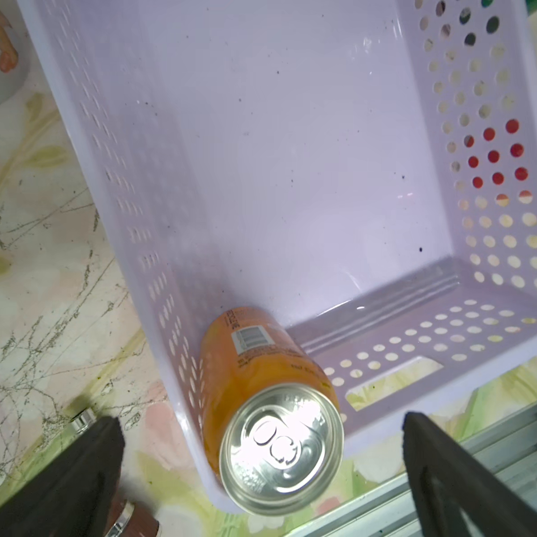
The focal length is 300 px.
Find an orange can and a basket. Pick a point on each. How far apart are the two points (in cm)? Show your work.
Orange can: pixel (271, 429), depth ~ 12.5 cm
Basket: pixel (313, 150), depth ~ 23.7 cm
Difference in the image plane ~ 15.2 cm
Depth difference = 23.7 - 12.5 = 11.2 cm
Straight-line distance = sqrt(difference in the image plane**2 + depth difference**2) = sqrt(15.2**2 + 11.2**2) = 18.9 cm
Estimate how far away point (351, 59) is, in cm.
23.8
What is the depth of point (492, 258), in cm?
23.7
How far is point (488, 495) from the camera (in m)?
0.06
